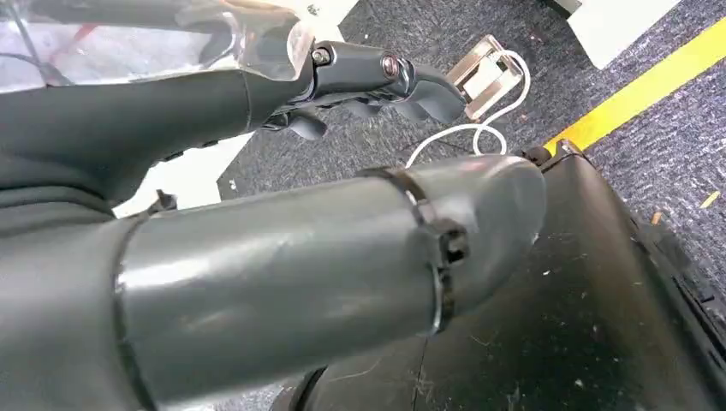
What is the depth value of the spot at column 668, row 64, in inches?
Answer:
20.0in
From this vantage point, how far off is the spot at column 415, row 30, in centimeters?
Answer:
81.6cm
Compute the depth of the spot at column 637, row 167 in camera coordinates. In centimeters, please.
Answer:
52.2cm
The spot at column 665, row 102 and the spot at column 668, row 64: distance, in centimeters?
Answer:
5.3cm
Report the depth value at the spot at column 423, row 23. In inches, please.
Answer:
31.7in
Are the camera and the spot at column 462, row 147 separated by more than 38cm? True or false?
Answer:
true
